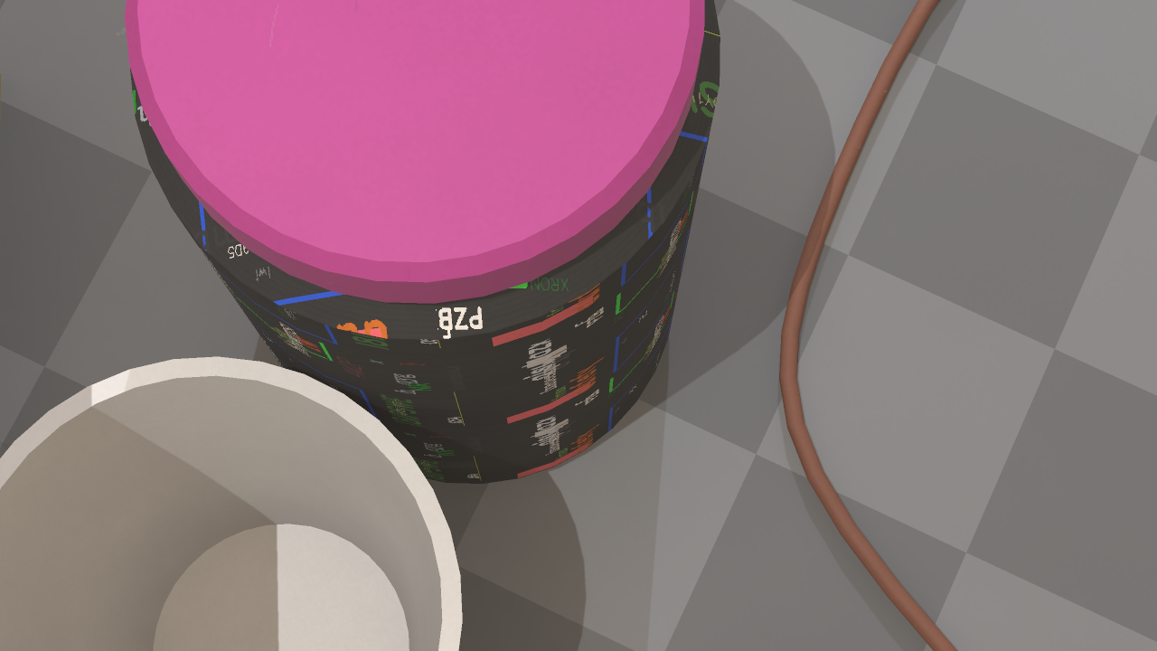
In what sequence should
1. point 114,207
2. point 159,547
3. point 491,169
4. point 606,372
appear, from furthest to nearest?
point 114,207 > point 159,547 > point 606,372 > point 491,169

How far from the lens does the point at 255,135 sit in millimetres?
249

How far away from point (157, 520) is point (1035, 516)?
0.167 meters

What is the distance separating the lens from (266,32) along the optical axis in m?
0.252

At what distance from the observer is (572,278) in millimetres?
264

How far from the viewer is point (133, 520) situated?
351mm

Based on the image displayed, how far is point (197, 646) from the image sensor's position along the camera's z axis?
38.2 centimetres

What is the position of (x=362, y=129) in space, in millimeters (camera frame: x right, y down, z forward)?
(-27, -24, 249)

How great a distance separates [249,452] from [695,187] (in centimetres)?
10.2

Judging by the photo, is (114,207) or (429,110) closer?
(429,110)

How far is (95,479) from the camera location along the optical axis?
12.93 inches

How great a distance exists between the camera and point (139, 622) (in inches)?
14.73

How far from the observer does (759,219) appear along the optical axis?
405 millimetres

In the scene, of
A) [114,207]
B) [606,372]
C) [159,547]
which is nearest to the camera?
[606,372]

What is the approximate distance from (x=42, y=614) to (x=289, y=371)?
64 mm

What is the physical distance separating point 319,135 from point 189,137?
0.053 feet

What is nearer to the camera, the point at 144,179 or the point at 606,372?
the point at 606,372

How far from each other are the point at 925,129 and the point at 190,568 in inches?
6.69

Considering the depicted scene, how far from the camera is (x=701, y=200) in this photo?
1.333ft

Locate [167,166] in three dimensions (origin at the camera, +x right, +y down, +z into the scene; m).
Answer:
(-0.054, -0.021, 0.267)

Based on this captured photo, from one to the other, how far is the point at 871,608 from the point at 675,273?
0.323ft

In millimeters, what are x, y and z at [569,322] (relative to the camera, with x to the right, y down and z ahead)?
(-1, 0, 276)
